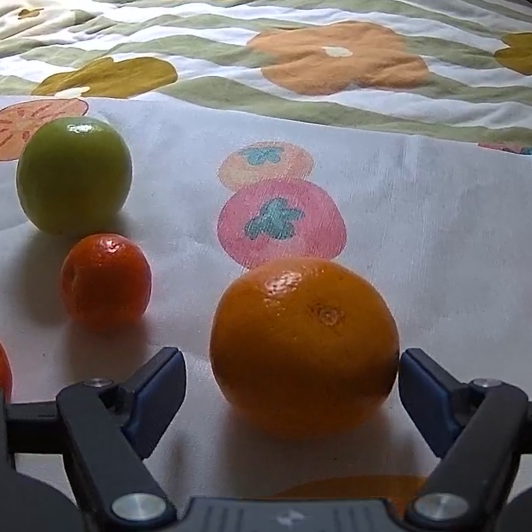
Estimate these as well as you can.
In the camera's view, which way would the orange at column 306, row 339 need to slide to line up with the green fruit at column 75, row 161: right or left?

left

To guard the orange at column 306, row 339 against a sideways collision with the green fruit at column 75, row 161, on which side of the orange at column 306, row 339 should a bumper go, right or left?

left

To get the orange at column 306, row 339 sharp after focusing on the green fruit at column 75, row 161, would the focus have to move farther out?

no

